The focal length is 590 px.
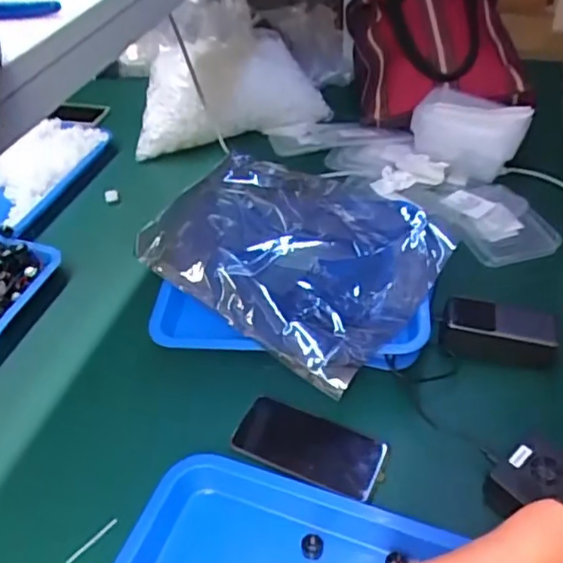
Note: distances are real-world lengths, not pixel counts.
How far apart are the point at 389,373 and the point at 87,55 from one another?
0.772 meters

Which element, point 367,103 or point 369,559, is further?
point 367,103

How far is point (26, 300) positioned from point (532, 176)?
76.5 cm

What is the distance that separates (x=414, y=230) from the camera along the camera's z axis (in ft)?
2.311

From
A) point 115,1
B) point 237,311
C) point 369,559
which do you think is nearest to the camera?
point 369,559

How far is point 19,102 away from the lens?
47.28 inches

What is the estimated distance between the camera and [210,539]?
1.906 feet

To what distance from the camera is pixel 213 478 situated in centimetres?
60.7

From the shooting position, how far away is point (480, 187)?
35.68 inches

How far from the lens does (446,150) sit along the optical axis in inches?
34.67

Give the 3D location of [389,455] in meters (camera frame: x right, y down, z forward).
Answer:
(0.119, 0.193, 0.652)

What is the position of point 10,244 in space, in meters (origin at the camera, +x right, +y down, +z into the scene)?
(-0.387, -0.053, 0.839)

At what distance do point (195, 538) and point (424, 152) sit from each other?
2.037 feet

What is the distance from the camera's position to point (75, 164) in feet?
3.323

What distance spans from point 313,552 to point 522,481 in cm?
21.0

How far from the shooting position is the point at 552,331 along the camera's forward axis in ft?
2.224

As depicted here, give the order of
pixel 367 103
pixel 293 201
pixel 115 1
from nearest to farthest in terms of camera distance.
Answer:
1. pixel 293 201
2. pixel 115 1
3. pixel 367 103

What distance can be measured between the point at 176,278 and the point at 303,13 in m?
0.593

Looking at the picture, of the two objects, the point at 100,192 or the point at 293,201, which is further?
the point at 100,192

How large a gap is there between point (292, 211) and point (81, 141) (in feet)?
1.508

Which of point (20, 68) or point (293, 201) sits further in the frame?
point (20, 68)

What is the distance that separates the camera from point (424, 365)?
2.260ft

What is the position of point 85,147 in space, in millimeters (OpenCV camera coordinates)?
(-336, -229, 1008)
